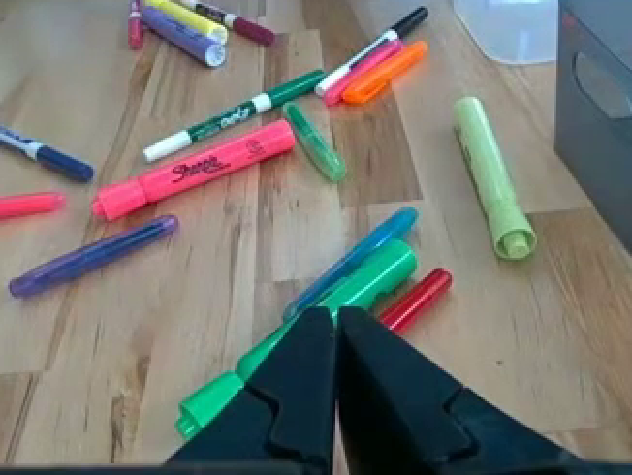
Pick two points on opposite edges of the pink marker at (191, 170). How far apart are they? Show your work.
Actual size ≈ 12.0 cm
Endpoints: (94, 209), (291, 131)
Size in the image = √((291 − 94)² + (209 − 131)²) = 212 px
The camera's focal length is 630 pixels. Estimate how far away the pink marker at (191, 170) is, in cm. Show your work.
Distance = focal length × actual size / size in the image = 630 × 12.0 / 212 = 35.7 cm
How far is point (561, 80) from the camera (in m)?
0.32
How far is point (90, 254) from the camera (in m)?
0.32
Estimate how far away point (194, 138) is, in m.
0.39
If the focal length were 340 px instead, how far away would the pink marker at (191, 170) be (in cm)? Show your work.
Distance = focal length × actual size / size in the image = 340 × 12.0 / 212 = 19.2 cm
